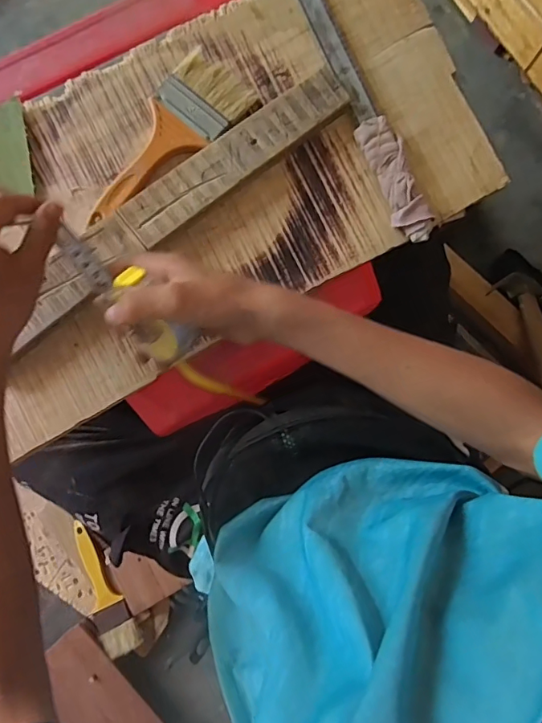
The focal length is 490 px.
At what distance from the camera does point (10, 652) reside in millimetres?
264

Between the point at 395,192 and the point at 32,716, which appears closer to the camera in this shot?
the point at 32,716

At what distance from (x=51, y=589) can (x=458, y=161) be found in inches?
27.33

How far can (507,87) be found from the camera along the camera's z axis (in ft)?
2.726

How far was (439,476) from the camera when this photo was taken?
0.382 metres

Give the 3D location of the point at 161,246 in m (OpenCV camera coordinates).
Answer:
(-0.094, -0.099, 0.421)

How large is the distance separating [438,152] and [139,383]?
1.152 feet

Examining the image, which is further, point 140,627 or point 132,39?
point 140,627

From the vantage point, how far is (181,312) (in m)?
0.317

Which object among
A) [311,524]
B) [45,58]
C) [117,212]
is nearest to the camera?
[311,524]

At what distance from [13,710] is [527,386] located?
1.160 ft

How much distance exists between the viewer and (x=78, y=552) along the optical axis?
642 millimetres

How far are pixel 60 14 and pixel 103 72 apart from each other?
2.090ft

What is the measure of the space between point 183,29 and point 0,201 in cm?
25.4

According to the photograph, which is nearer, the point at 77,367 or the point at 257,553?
the point at 257,553

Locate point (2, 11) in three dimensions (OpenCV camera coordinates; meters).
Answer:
(-0.488, -0.633, 0.895)

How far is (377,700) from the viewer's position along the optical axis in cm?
19.2

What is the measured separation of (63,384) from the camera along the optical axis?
0.418 metres

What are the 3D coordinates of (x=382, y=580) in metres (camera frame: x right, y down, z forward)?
(0.065, 0.128, 0.285)

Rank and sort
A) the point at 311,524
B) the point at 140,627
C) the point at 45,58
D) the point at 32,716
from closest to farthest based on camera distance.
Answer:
the point at 32,716, the point at 311,524, the point at 45,58, the point at 140,627

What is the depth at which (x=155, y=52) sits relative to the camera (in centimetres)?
44.7

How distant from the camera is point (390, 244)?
0.450 meters

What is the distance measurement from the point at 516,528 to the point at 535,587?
58mm
